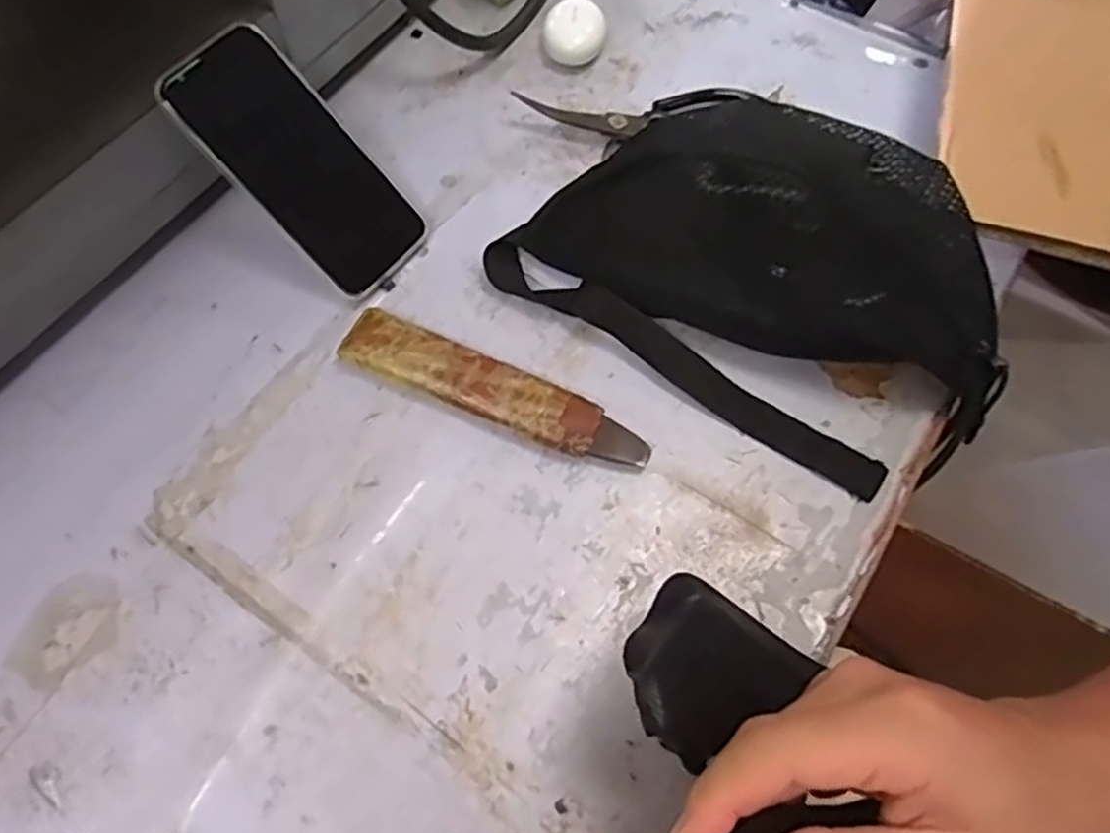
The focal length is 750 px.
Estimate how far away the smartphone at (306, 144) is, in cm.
45.8
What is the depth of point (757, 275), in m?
0.38
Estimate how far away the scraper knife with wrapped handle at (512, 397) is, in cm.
43.6
